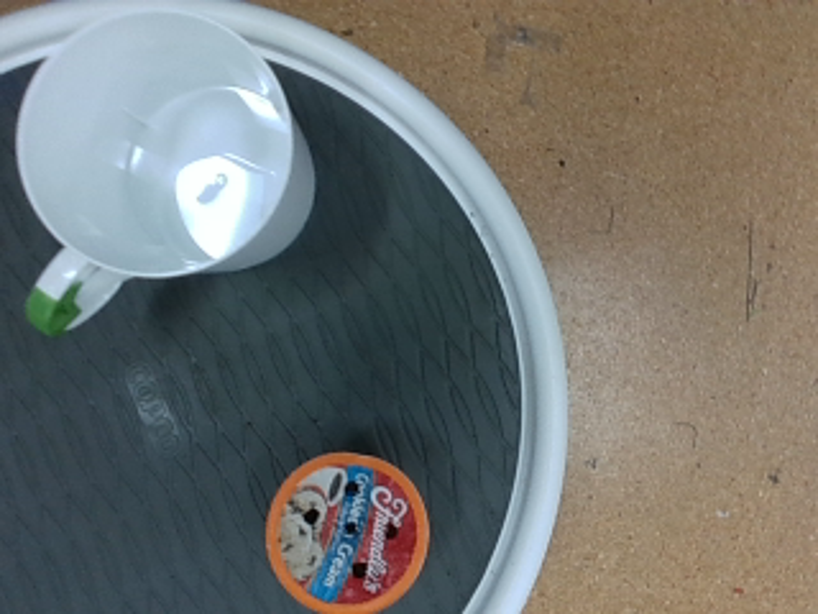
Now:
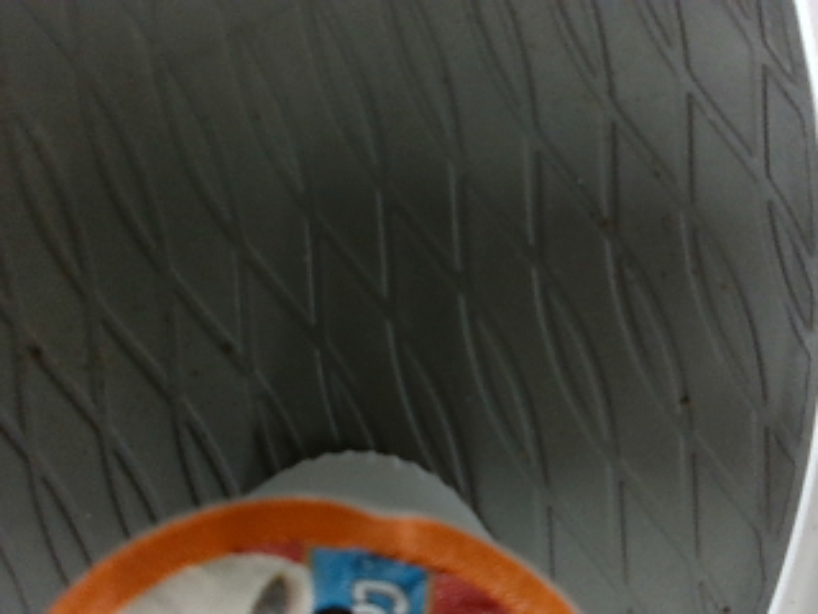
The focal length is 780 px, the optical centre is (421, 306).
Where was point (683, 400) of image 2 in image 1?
[475, 437]
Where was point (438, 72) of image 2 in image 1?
[387, 326]
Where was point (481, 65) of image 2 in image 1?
[402, 323]
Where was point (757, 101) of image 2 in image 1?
[495, 333]
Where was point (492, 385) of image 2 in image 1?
[408, 432]
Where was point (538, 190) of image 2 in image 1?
[422, 364]
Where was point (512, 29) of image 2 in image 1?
[411, 311]
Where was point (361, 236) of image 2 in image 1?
[362, 381]
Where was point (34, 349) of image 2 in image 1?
[250, 422]
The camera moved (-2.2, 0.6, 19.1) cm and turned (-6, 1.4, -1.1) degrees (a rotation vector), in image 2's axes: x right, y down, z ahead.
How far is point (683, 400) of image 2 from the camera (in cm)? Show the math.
In image 1: (475, 437)
Lens distortion: small
Corrected for the turn = (475, 437) rotated by (6, -1.4, 1.1) degrees = (454, 355)
Shift in x = 454 - 683 = -229 px
Pixels from centre = 454 - 421 = 33 px
Depth = (focal length * move right - pixels from centre * move ahead) / shift = (780 * (-2.2) - 33 * 19.1) / (-229) = (-1716 - 630.3) / (-229) = -2346.3 / (-229) = 10.2 cm
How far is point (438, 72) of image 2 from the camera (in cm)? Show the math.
In image 1: (387, 326)
Lens distortion: small
Corrected for the turn = (387, 326) rotated by (6, -1.4, 1.1) degrees = (368, 243)
Shift in y = 243 - 72 = 171 px
Pixels from centre = 243 - 306 = -63 px
Depth = (focal length * move down - pixels from centre * move ahead) / shift = (780 * 0.6 - (-63) * 19.1) / 171 = (468 - (-1203.3)) / 171 = 1671.3 / 171 = 9.8 cm
